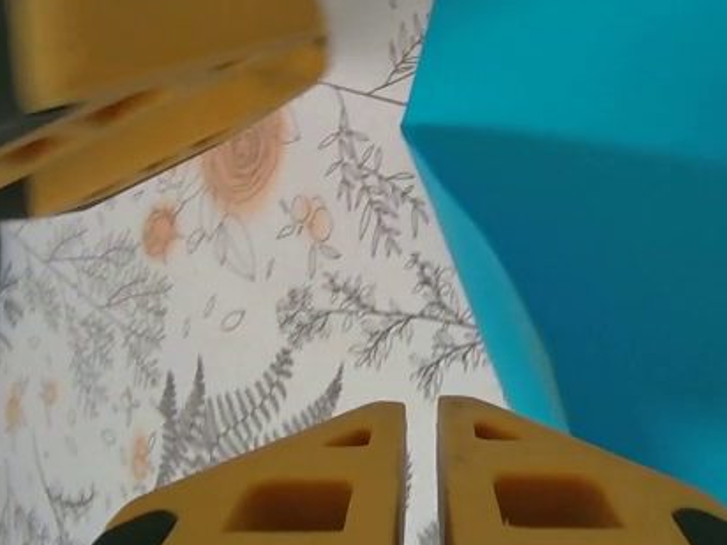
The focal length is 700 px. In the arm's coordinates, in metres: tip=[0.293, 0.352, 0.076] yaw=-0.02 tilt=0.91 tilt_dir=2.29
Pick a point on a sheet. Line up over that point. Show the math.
Sheet: pixel (682, 113)
Where the gripper would land: (614, 390)
Error right in the image ≈ 0.017 m
Error up in the image ≈ 0.052 m
Image right, in the arm's axes = (cos(yaw), sin(yaw)) = (cos(-0.02), sin(-0.02)) = (1.000, -0.020)
Image up, in the arm's axes = (-sin(yaw), cos(yaw)) = (0.020, 1.000)
Move = error right * image right + error up * image up = 0.017 * (1.000, -0.020) + 0.052 * (0.020, 1.000) = (0.018, 0.052) m
Goal = tip + move = (0.293, 0.352) + (0.018, 0.052) = (0.311, 0.404) m
Length of the move = sqrt(0.018^2 + 0.052^2) = 0.055 m
Lined up before the move (within 0.02 m)? 0.055 >= 0.02, so no
